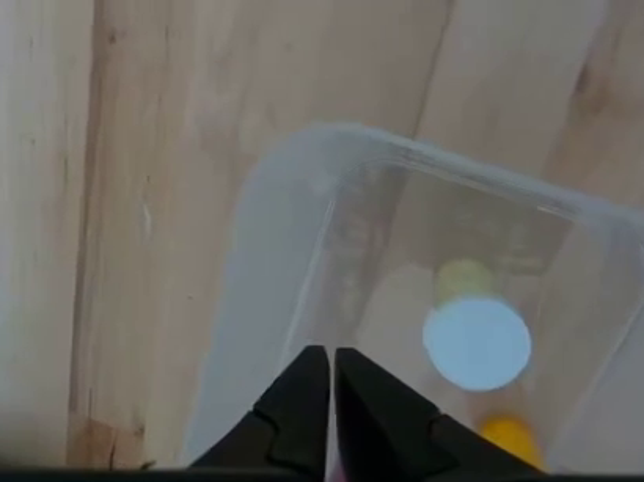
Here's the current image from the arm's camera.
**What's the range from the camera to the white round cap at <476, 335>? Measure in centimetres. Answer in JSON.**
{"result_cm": 14.0}

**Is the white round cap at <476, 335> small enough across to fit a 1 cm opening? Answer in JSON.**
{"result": false}

